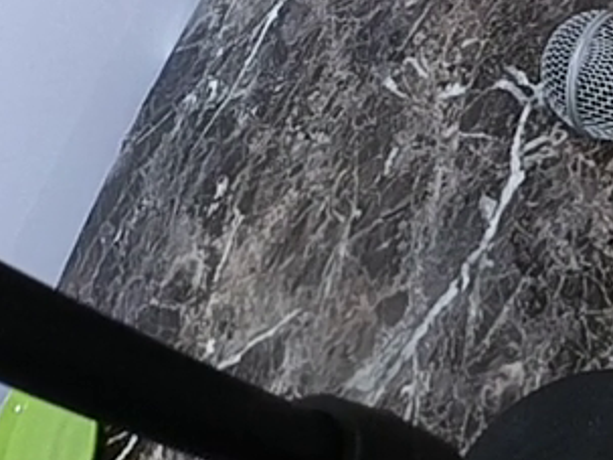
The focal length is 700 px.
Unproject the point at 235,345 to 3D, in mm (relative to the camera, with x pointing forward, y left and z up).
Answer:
(354, 37, -59)

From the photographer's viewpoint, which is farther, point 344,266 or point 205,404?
point 344,266

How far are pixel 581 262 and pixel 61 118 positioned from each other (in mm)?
457

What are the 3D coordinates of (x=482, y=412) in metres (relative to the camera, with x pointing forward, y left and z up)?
(0.245, -0.065, -0.067)

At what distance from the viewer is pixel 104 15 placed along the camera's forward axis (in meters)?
0.58

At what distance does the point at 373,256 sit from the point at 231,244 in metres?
0.11

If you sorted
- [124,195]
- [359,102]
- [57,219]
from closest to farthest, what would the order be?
[359,102] → [124,195] → [57,219]

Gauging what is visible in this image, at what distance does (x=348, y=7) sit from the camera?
0.43 metres

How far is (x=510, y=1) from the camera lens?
0.34 m

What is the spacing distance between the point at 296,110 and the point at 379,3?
0.09 m

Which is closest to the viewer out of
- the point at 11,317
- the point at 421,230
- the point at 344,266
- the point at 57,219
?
the point at 11,317

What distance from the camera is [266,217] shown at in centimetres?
38.8

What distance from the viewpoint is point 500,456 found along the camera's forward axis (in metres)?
0.22

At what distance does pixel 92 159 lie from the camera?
0.58m

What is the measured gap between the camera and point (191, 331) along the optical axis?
1.262 ft

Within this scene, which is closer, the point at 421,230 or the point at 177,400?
the point at 177,400

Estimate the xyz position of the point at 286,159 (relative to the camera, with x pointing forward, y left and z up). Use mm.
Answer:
(400, 12, 41)

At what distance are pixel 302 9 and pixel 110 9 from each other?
0.21 meters

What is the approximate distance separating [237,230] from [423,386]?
168 mm

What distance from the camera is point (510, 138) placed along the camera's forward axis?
295 millimetres

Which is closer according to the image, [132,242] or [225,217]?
[225,217]

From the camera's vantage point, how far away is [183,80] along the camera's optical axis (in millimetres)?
545

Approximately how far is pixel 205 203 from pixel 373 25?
151 mm
